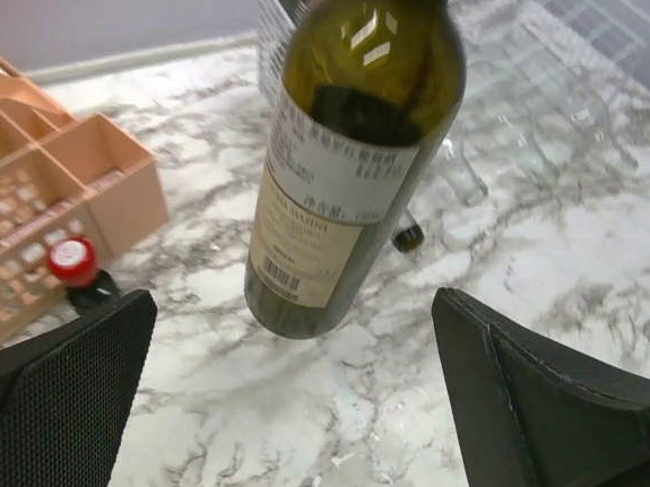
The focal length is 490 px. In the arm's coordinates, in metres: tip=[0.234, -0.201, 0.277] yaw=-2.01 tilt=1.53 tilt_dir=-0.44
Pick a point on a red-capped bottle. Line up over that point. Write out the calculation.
Red-capped bottle: at (91, 287)
Where the gripper would land: (274, 483)
Gap right in the image ~ -0.159 m
Gap up in the image ~ 0.140 m
Image right, in the arm's axes = (cos(yaw), sin(yaw)) = (cos(-2.01), sin(-2.01)) = (-0.425, -0.905)
Image up, in the arm's axes = (-sin(yaw), cos(yaw)) = (0.905, -0.425)
Move = gap right * image right + gap up * image up = -0.159 * (-0.425, -0.905) + 0.140 * (0.905, -0.425) = (0.194, 0.084) m
Goal = tip + move = (0.234, -0.201) + (0.194, 0.084) = (0.428, -0.117) m
Distance to move = sqrt(0.194**2 + 0.084**2) = 0.211 m
Lined up to begin with (within 0.02 m)? 0.211 >= 0.02, so no
